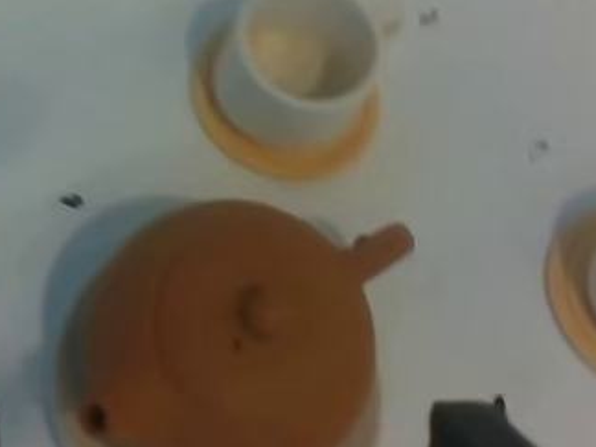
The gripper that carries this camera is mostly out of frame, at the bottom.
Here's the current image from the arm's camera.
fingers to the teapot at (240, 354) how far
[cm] 18.0 cm
